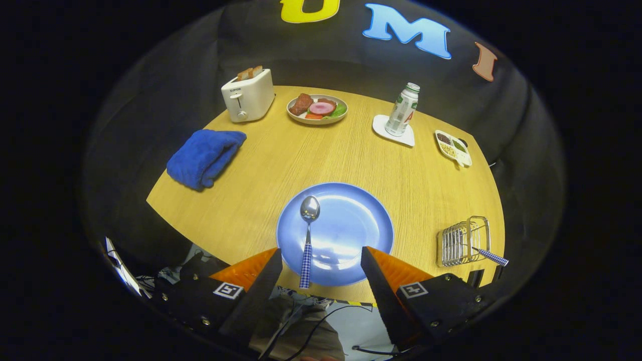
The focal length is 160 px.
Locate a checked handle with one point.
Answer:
(490, 256)

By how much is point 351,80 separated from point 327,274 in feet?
2.62

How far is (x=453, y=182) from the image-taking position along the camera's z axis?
0.37m

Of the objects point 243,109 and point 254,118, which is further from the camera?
point 254,118

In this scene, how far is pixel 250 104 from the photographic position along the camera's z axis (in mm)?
402

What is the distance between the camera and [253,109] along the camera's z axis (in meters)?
0.42

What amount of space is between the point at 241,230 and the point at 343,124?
44.0cm

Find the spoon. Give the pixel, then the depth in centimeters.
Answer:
(308, 235), 27.1 centimeters

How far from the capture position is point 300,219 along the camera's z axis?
0.29 metres

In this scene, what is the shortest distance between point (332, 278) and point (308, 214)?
136mm

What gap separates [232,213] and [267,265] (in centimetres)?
24.2

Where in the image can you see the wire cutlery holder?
[461, 241]

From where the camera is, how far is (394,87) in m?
0.54

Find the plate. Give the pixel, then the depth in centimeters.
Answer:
[361,220], 29.2 centimeters

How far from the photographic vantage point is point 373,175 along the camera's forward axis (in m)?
0.37

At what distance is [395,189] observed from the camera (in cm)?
34.6

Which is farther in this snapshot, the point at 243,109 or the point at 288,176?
the point at 243,109

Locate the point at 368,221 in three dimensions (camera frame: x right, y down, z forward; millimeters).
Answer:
(81, 73, 291)

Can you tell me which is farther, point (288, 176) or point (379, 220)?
point (288, 176)

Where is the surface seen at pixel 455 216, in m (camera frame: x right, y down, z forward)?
(0.325, 0.084, 0.309)

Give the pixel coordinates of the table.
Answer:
(281, 166)

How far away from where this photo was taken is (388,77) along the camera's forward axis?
503 millimetres
